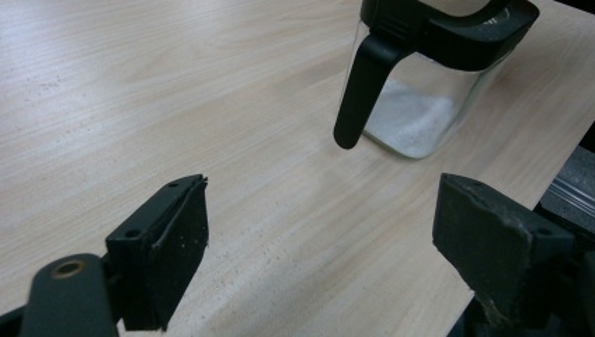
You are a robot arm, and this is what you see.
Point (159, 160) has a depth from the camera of 7in.
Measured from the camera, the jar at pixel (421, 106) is 7in away.
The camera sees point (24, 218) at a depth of 6in.
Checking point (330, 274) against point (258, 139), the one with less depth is point (330, 274).
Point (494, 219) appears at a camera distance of 3in.
